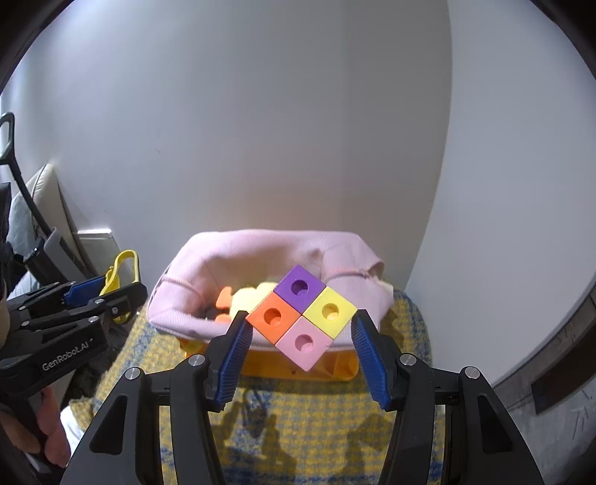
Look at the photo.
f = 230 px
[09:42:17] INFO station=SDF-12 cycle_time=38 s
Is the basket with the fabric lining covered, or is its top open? Its top is open
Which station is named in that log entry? The log entry names station SDF-12.
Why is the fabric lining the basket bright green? It isn't green; it's pink
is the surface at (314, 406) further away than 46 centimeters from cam No
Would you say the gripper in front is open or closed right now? It is partly open, with its fingers spread around the coloured cubes between them.
